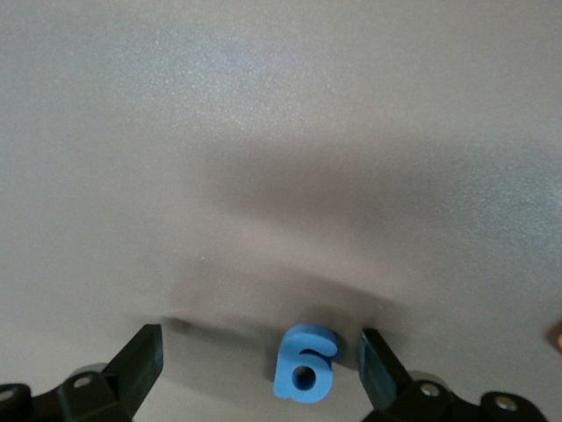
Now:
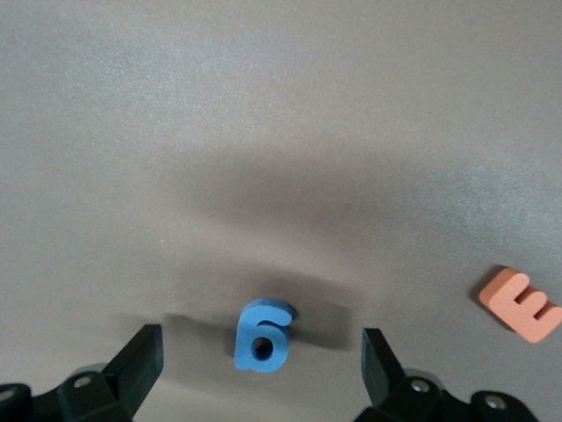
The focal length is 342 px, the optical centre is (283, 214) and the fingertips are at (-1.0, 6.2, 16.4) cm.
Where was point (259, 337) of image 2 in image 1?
[301, 366]
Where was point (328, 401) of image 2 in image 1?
out of view
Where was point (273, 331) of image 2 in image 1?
[317, 361]
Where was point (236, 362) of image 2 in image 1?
[275, 389]
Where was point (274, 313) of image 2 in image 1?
[318, 342]
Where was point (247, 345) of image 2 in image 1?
[288, 373]
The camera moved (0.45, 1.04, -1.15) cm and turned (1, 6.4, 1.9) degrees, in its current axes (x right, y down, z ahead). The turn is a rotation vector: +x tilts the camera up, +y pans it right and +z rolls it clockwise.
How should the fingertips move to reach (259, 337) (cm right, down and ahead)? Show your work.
In image 1: (301, 366)
Lens distortion: small
Corrected for the turn = (301, 366) rotated by (-1, -6.4, -1.9) degrees = (268, 373)
Parallax in y = 373 - 337 = 36 px
Pixels from centre = 373 - 214 = 159 px
Depth = (focal length * move down - pixels from centre * move ahead) / parallax = (342 * 1.04 - 159 * (-1.15)) / 36 = (355.68 - (-182.85)) / 36 = 538.53 / 36 = 15.0 cm
Right of the camera = (x - centre x) * depth / focal length = (259 - 283) * 15.0 / 342 = -1.1 cm
Down from the camera = (y - centre y) * depth / focal length = (337 - 214) * 15.0 / 342 = 5.4 cm
From the fingertips = (right, down, depth) - fingertips = (-1.1, 5.4, 15.0) - (-1.0, 6.2, 16.4) = (-0.1, -0.8, -1.4) cm
Between the fingers? yes
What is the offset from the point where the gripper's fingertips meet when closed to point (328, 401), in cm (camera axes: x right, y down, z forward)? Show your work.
In image 1: out of view, so can't triangulate
Depth by eye: about 16.3 cm
Right of the camera = (x - centre x) * depth / focal length = (328 - 283) * 16.3 / 342 = 2.1 cm
Down from the camera = (y - centre y) * depth / focal length = (401 - 214) * 16.3 / 342 = 8.9 cm
From the fingertips = (right, down, depth) - fingertips = (2.1, 8.9, 16.3) - (-1.0, 6.2, 16.4) = (3.1, 2.7, -0.1) cm
Between the fingers? no
